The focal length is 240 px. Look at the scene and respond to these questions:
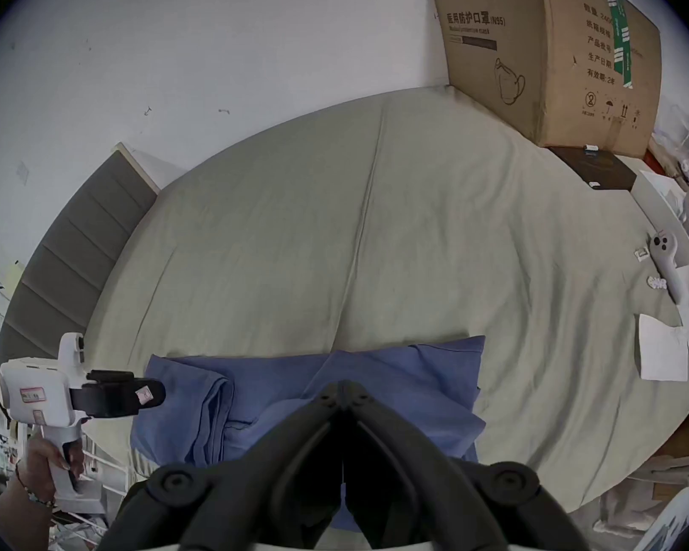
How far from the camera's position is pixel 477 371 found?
194 mm

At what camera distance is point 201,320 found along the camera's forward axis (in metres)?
0.347

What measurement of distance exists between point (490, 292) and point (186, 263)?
562 mm

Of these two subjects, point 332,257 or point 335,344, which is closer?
point 335,344

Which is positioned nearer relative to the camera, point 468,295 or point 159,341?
point 468,295

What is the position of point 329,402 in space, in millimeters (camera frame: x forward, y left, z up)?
(83, 6, -48)

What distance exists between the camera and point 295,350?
271mm

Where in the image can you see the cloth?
(396,381)

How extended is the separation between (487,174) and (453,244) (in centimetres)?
18.5

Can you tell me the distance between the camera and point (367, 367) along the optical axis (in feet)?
0.743

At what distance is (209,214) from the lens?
554 millimetres

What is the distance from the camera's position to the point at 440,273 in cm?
27.5

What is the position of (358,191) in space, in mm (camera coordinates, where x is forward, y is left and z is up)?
(408, -24, 148)

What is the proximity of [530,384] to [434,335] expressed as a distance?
11.7cm

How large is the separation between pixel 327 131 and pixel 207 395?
0.705 m

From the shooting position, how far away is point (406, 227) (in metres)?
0.331

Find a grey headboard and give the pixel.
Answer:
(80, 258)

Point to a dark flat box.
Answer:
(595, 174)

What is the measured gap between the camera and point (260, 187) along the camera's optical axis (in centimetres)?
53.4

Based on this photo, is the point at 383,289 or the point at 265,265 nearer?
the point at 383,289
